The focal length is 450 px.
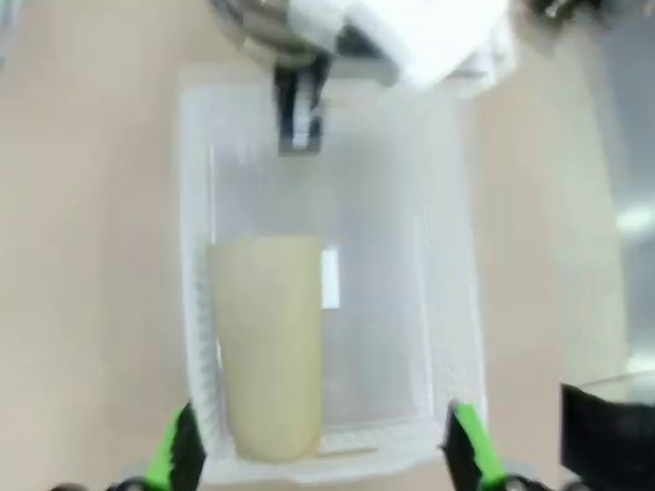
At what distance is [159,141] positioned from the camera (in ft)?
1.209

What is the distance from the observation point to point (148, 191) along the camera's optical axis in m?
0.361

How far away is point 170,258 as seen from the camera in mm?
354

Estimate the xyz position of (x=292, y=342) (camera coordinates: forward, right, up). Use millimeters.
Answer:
(278, -22, -61)

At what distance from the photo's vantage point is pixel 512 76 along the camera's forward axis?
43.3 cm

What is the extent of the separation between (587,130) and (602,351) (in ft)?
2.650

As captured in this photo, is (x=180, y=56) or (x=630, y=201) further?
(x=630, y=201)

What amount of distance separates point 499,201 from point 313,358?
23.9 cm

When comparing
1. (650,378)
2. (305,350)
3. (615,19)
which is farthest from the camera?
(615,19)

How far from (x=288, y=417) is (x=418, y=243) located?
19.0 centimetres

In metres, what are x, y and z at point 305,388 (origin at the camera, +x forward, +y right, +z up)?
(0.286, -0.014, -0.094)

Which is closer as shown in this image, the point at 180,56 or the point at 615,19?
the point at 180,56

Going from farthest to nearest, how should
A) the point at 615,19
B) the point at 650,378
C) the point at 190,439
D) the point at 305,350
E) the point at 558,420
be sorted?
the point at 615,19 → the point at 650,378 → the point at 558,420 → the point at 305,350 → the point at 190,439

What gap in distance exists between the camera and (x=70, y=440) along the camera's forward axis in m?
0.314

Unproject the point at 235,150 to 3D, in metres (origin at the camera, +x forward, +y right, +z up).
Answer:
(0.377, -0.079, 0.082)

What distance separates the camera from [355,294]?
0.373 metres

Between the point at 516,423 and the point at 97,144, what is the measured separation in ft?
1.519

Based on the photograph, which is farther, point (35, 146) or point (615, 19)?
point (615, 19)

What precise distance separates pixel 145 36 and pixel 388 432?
0.430m

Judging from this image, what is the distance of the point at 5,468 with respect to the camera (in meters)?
0.296

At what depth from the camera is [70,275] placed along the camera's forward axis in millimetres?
339

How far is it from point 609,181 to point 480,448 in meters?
1.708

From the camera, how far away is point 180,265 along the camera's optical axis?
354mm
